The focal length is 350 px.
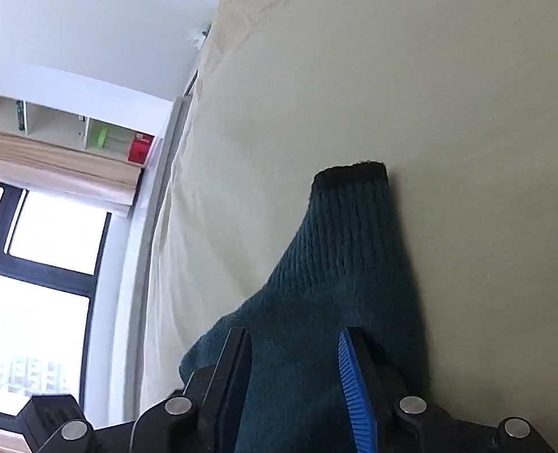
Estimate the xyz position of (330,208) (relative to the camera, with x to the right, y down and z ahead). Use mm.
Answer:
(20, -7, 136)

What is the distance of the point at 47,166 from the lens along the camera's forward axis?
1.915m

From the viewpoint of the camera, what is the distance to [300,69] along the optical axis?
22.8 centimetres

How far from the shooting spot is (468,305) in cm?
8.3

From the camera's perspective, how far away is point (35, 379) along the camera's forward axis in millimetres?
1762

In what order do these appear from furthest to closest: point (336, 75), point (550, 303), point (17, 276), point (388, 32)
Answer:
point (17, 276) → point (336, 75) → point (388, 32) → point (550, 303)

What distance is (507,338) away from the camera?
0.231ft

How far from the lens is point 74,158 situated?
1.982m

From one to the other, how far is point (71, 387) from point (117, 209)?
120.5 centimetres

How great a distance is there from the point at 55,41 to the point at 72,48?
10.1 centimetres

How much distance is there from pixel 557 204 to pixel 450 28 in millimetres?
84

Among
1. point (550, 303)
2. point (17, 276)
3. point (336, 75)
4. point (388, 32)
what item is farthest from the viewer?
point (17, 276)

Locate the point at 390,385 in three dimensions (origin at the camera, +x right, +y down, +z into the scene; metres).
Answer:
(0.029, 0.042, 0.085)

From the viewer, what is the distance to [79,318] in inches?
81.23

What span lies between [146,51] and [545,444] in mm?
1810

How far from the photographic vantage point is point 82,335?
2034mm

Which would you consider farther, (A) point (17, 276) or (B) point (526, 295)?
(A) point (17, 276)

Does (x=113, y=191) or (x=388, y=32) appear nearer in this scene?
(x=388, y=32)

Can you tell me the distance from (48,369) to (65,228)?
0.962 m

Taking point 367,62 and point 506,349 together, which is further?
point 367,62

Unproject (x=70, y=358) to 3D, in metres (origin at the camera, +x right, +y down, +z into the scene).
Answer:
(-1.384, 0.821, 1.940)

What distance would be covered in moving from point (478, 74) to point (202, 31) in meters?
1.607

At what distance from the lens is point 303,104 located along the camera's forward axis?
0.208 m
